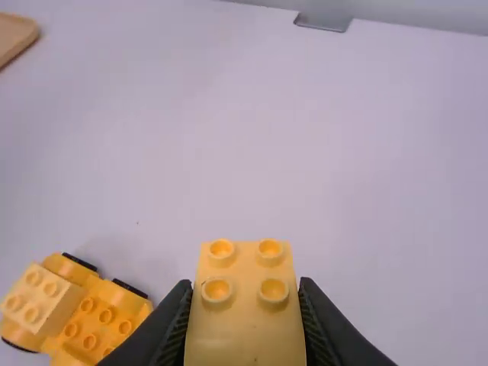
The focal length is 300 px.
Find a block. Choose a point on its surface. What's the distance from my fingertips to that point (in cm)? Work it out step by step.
Where the fingertips would meet: pixel (247, 296), depth: about 9.5 cm
Block: pixel (245, 322), depth: about 8.2 cm
Ahead = object depth - fingertip depth = 8.2 - 9.5 = -1.3 cm
Right of the fingertips: about -0.1 cm
Down from the fingertips: about 0.3 cm
Straight-line distance = sqrt(ahead^2 + right^2 + down^2) = sqrt((-1.3)^2 + (-0.1)^2 + 0.3^2) = 1.3 cm
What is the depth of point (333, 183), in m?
0.240
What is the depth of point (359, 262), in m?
0.205
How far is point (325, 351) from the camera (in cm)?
6.5
